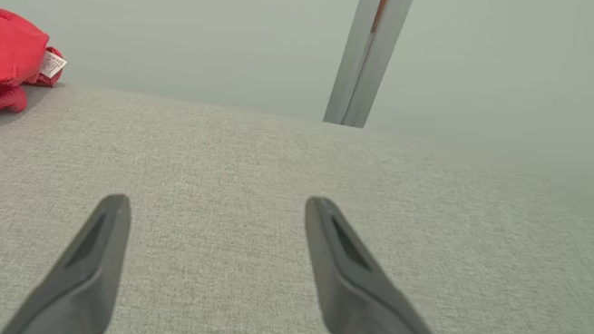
[request] How far off is the spot at pixel column 262, row 261 from whoever took this picture?
A: 265mm
B: 953mm
C: 503mm
[reply] A
[request] How far is the spot at pixel column 262, row 261 located from the spot at pixel column 419, row 294?
A: 65mm
B: 46mm
C: 93mm
D: 32mm
[reply] C
[request] Is the separation between the spot at pixel column 154, row 162 and the camera under 700mm?
A: No
B: Yes
[reply] B
